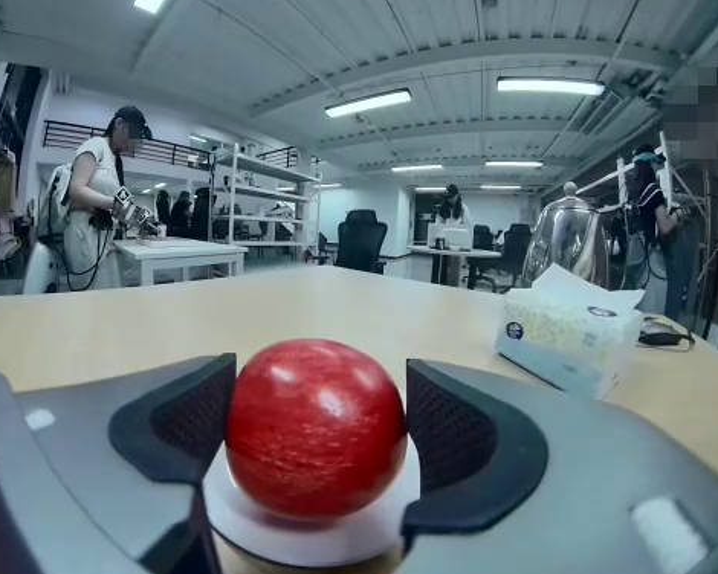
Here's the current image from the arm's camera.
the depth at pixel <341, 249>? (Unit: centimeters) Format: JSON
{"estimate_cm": 226.6}

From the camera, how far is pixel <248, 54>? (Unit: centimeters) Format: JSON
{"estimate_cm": 155.3}

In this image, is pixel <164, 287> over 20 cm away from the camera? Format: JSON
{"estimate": true}

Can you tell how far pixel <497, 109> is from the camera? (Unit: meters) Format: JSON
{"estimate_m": 2.626}

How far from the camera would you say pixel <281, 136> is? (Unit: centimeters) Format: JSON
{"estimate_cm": 354.5}

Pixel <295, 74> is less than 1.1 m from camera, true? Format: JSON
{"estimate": false}

